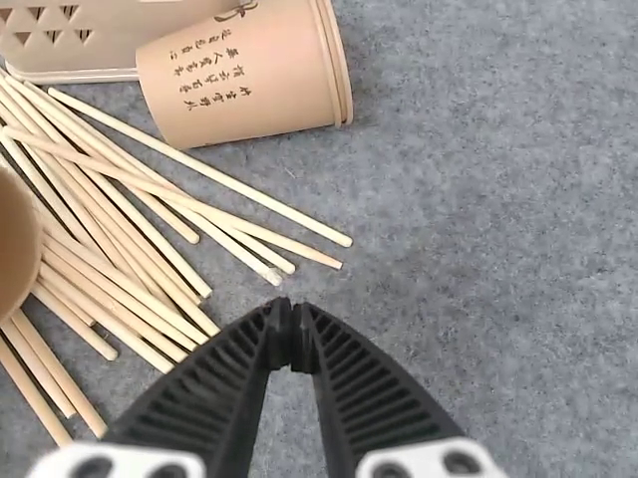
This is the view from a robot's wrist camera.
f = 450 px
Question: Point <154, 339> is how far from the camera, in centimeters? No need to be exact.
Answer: 21 cm.

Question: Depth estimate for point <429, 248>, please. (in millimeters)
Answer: 235 mm.

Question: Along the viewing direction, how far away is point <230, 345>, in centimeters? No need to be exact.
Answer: 11 cm.

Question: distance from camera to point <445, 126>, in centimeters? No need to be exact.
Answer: 26 cm.

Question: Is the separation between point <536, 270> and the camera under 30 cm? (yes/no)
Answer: Yes.

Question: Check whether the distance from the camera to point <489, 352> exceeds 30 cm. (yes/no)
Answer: No.

